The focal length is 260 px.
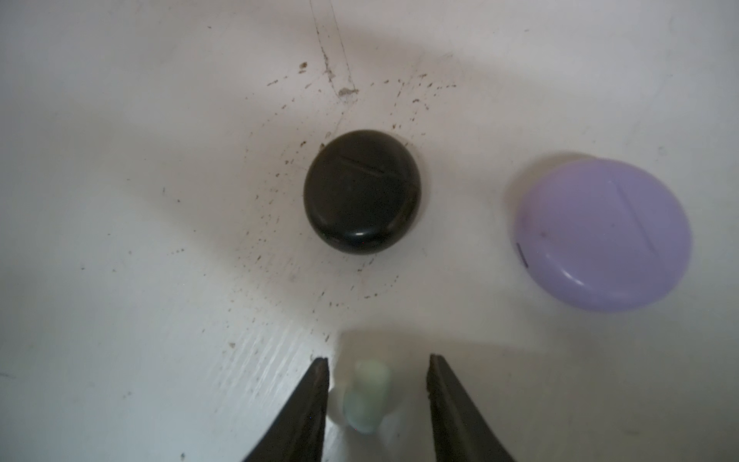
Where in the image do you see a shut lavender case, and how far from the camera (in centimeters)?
(603, 233), 8.1 centimeters

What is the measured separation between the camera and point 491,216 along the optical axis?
10.8 cm

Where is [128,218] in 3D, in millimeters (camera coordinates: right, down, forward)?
(-136, -3, 140)

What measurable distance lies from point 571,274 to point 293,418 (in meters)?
0.089

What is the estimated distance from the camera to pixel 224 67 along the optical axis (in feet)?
0.507

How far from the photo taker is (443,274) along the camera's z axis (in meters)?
0.106

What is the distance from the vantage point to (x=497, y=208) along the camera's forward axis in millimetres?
108

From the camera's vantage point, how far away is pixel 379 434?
9.7cm

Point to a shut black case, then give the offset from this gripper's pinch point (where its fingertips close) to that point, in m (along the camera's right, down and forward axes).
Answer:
(362, 192), offset (-0.005, -0.062, 0.005)

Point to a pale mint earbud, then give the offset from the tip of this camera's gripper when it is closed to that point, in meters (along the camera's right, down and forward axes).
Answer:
[366,395], offset (-0.004, 0.011, 0.005)

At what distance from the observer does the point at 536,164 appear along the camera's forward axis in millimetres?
109

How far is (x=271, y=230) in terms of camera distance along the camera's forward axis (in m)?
0.124

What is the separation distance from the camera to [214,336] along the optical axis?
4.58 inches

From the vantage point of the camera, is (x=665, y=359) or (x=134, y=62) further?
(x=134, y=62)

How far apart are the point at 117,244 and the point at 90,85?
11.6 cm

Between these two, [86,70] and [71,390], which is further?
[86,70]

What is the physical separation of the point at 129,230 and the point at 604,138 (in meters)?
0.231

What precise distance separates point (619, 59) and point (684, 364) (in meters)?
0.116

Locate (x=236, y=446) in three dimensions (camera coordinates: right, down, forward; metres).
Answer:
(-0.058, 0.084, 0.104)
